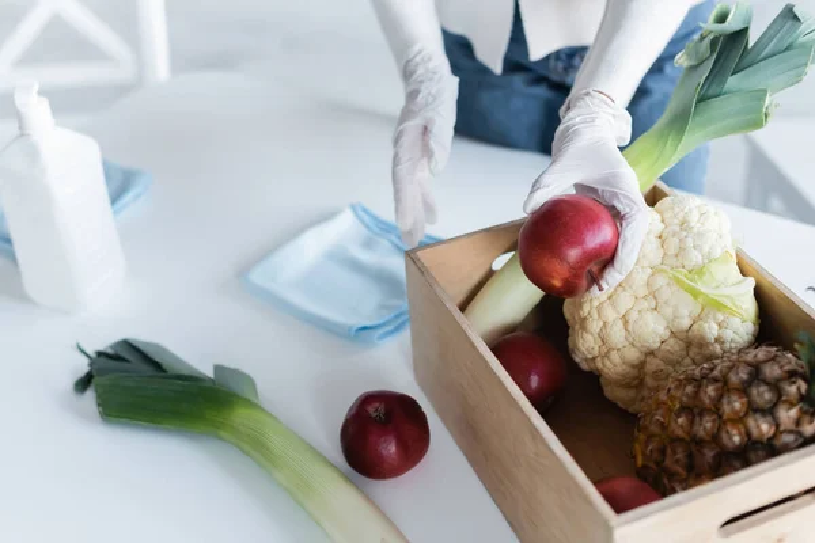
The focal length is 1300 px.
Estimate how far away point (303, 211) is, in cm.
142.3
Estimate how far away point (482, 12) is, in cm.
146.5
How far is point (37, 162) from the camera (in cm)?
117.4
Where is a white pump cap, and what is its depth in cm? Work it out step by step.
Pixel: (31, 109)
Edges: (23, 83), (41, 132)
Size in the image = √((41 − 23)² + (132 − 83)²) = 52 px
Real size ≈ 4.6 cm
Depth = focal length × real size / size in the image = 1300 × 4.6 / 52 = 115.0 cm
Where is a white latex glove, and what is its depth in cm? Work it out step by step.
Pixel: (596, 173)
Edges: (577, 94), (624, 276)
Size in the image = √((624 − 577)² + (276 − 94)²) = 188 px
Real size ≈ 15.6 cm
Depth = focal length × real size / size in the image = 1300 × 15.6 / 188 = 107.9 cm
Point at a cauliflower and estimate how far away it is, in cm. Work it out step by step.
Pixel: (667, 304)
Edges: (602, 386), (730, 226)
Size in the image = √((730 − 602)² + (386 − 226)²) = 205 px
Real size ≈ 16.5 cm
Depth = focal length × real size / size in the image = 1300 × 16.5 / 205 = 104.6 cm
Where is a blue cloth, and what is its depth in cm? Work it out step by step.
Pixel: (341, 276)
Edges: (246, 273), (405, 280)
Size in the image = √((405 − 246)² + (280 − 273)²) = 159 px
Real size ≈ 15.8 cm
Depth = focal length × real size / size in the image = 1300 × 15.8 / 159 = 129.2 cm
